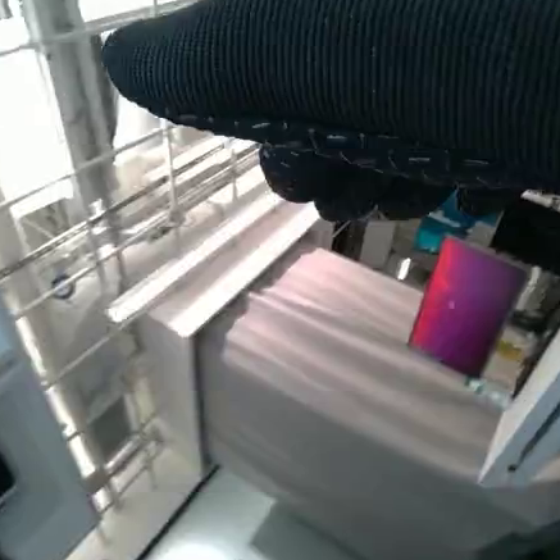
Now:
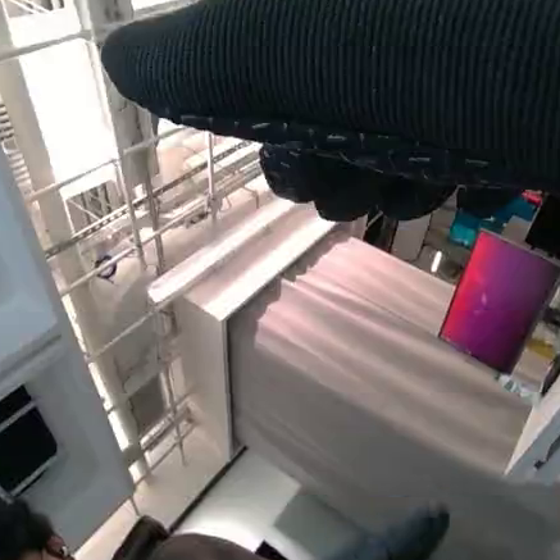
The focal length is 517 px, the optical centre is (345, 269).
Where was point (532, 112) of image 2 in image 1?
on the gripper
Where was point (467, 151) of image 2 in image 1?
on the gripper
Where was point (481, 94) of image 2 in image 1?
on the gripper
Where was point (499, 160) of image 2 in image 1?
on the gripper
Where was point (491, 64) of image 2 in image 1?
on the gripper
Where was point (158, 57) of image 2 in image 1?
on the gripper
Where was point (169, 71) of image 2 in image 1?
on the gripper
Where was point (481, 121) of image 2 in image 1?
on the gripper
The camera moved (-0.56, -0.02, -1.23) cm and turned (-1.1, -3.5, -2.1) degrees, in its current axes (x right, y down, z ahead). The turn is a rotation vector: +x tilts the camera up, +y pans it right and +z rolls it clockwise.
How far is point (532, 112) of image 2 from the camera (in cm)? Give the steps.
In image 1: it moves with the camera, so can't triangulate
Depth by eye ~ 6.1 cm
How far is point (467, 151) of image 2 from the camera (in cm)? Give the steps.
In image 1: it moves with the camera, so can't triangulate
Depth by eye ~ 6.7 cm
